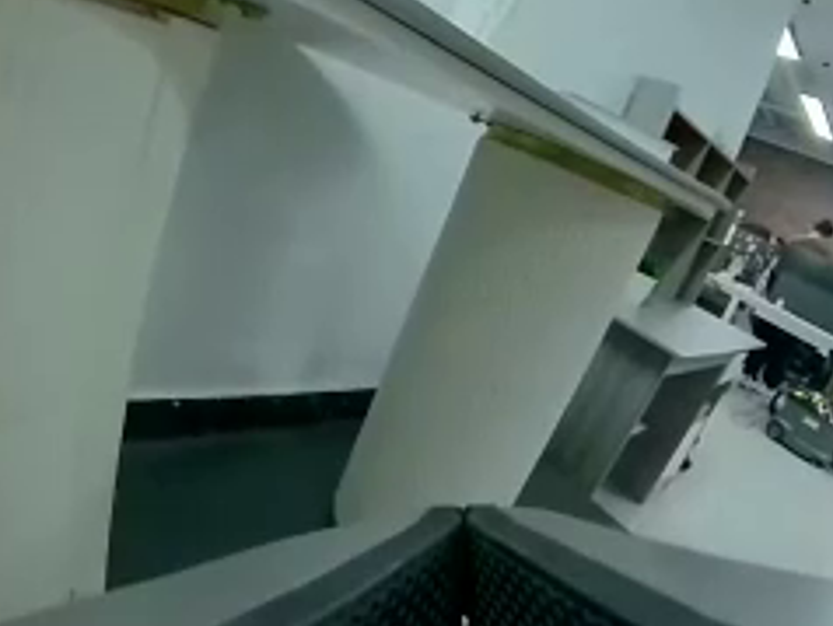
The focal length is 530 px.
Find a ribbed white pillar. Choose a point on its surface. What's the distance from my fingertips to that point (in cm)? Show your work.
Where the fingertips would meet: at (496, 502), depth ≈ 11.0 cm
Ribbed white pillar: at (537, 257), depth ≈ 64.3 cm
Ahead = object depth - fingertip depth = 64.3 - 11.0 = 53.3 cm
Right of the fingertips ≈ 8.6 cm
Down from the fingertips ≈ -5.6 cm
Straight-line distance = √(ahead² + right² + down²) = √(53.3² + 8.6² + (-5.6)²) = 54.3 cm
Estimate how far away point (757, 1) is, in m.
1.63
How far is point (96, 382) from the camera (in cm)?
32.9
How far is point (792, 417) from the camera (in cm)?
328.8
